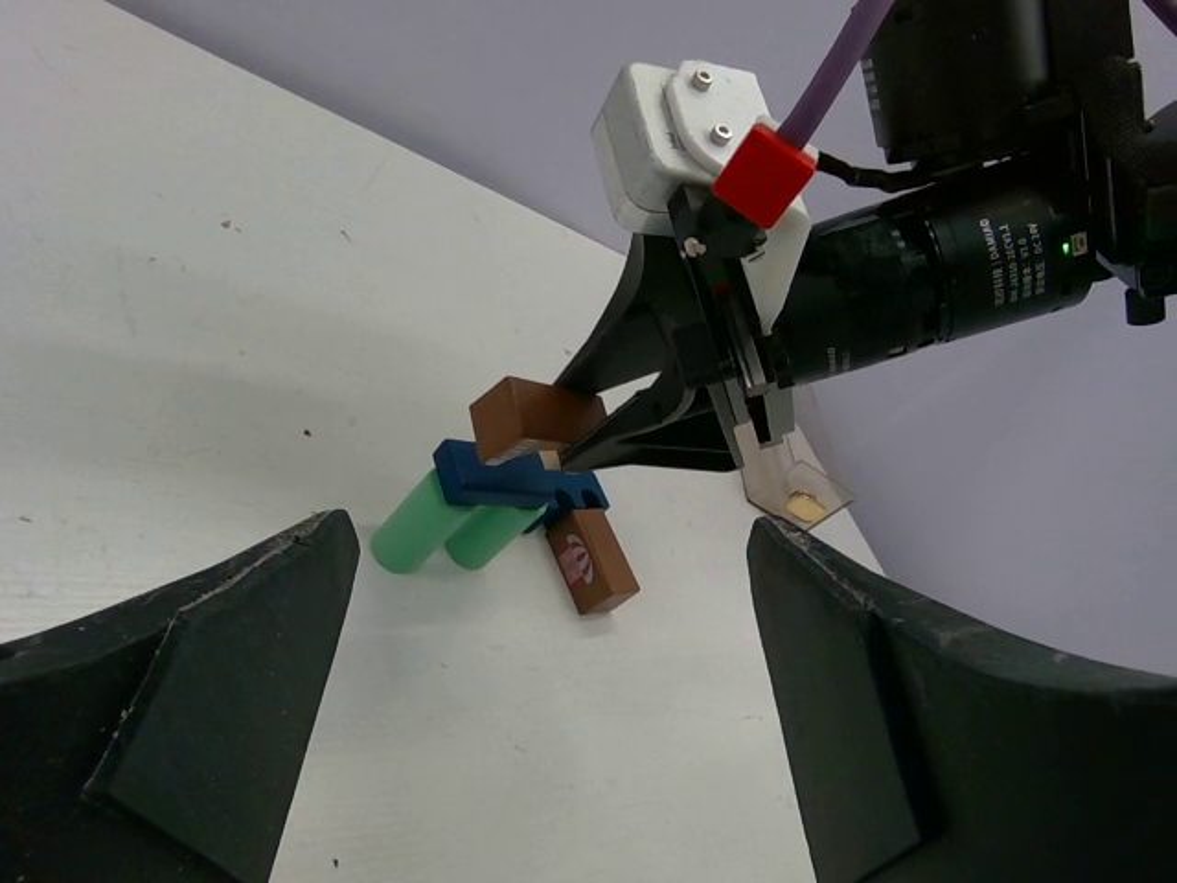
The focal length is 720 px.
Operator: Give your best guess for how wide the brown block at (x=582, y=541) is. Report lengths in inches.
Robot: The true width of the brown block at (x=582, y=541) is 1.5 inches.
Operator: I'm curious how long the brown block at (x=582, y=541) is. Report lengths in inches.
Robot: Judging from the image, the brown block at (x=582, y=541) is about 2.5 inches long.
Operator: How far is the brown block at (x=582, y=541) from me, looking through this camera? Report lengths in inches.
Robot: The distance between the lens and the brown block at (x=582, y=541) is 17.6 inches.
